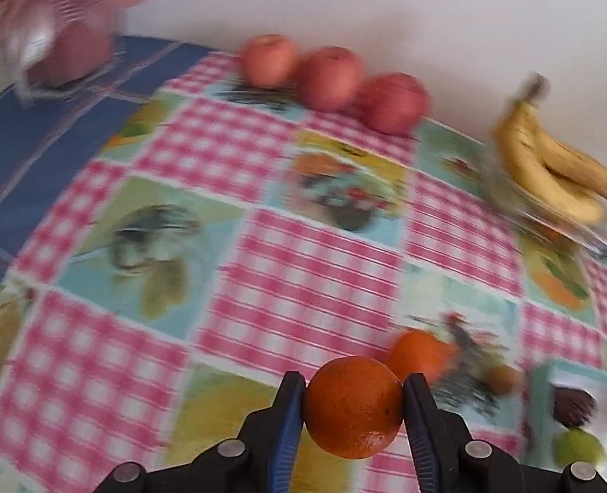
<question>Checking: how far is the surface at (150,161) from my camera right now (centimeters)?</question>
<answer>29.5 cm</answer>
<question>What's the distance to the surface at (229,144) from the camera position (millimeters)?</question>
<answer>319 mm</answer>
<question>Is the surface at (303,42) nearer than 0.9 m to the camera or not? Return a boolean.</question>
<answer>true</answer>
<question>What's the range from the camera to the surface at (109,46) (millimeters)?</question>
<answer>362 mm</answer>
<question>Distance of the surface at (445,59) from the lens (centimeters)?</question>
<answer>38.0 cm</answer>
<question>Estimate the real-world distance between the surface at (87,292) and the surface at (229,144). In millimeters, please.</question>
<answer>180 mm</answer>
